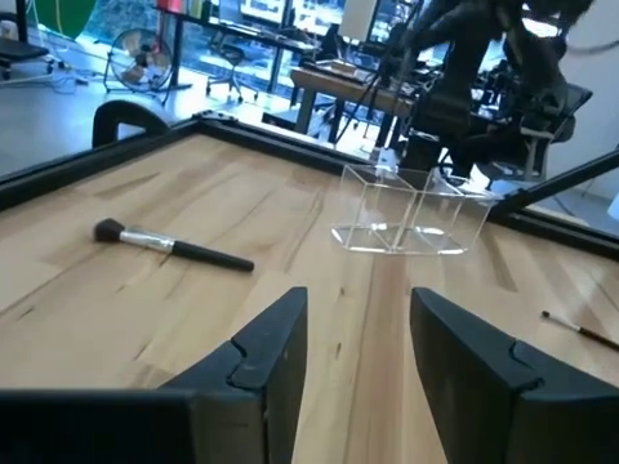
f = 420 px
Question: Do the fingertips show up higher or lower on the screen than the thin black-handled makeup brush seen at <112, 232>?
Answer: The fingertips are lower in the image.

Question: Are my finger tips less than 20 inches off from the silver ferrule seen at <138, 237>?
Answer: yes

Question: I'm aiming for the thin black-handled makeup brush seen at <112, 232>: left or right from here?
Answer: Pretty sure it's left.

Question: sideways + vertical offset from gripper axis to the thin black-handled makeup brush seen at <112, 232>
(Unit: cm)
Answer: Move the gripper 19.4 centimetres left and 6.5 centimetres down.

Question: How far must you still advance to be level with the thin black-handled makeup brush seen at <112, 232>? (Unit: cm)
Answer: 24.4 centimetres along the approach axis.

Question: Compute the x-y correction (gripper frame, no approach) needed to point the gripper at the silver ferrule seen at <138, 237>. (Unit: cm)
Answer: Aligning the claw with the silver ferrule seen at <138, 237> in gripper coordinates takes 17.5 centimetres left and 7.1 centimetres down.

